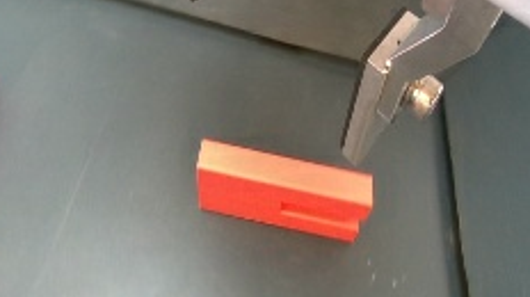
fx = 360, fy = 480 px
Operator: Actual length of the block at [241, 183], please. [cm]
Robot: 10
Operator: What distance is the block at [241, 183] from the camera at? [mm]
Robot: 204
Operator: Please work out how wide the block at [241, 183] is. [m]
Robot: 0.04
